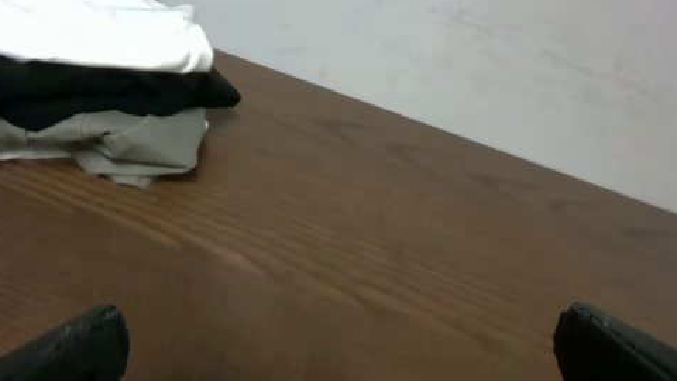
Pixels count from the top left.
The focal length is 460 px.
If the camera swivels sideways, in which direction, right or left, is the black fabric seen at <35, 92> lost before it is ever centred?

right

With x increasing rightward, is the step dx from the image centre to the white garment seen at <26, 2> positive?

no

